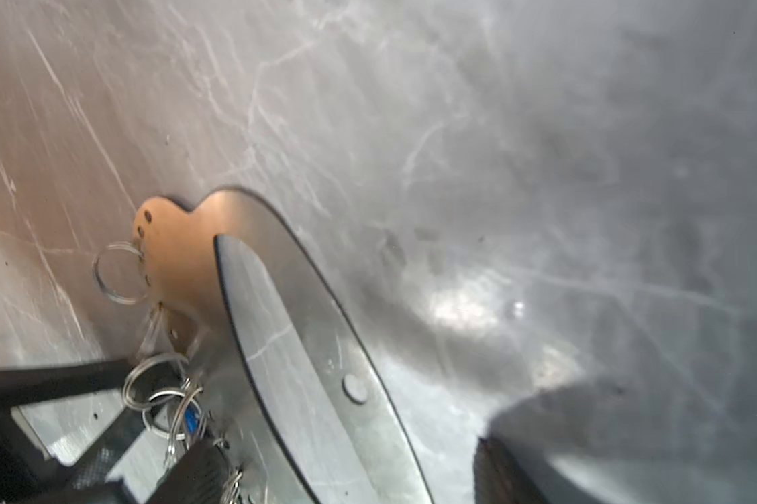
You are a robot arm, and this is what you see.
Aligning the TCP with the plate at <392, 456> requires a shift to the right.
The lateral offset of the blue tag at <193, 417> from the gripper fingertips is 2.2in to the left.
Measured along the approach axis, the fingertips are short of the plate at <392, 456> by 0.5in.
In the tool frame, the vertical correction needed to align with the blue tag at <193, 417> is 2.2in down.
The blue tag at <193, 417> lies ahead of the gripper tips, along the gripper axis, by 2.2in.
